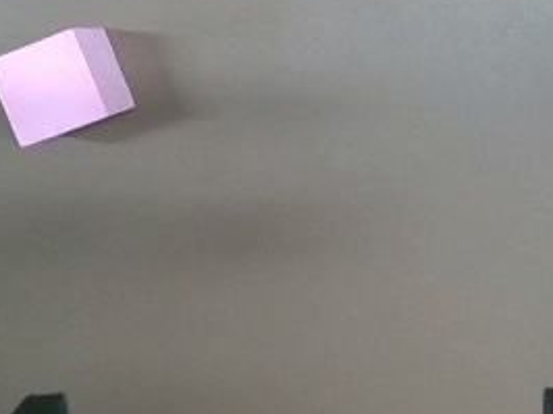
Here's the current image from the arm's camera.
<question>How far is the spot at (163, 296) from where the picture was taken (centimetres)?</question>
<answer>60.3 cm</answer>
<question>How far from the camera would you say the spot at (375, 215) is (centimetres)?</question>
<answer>56.8 cm</answer>
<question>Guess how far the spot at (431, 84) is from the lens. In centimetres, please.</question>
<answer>54.1 cm</answer>
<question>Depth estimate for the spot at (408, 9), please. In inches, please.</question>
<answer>20.9 in</answer>
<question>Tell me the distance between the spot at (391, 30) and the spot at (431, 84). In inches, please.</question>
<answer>1.8 in</answer>
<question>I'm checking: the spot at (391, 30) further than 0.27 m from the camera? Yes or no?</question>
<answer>yes</answer>
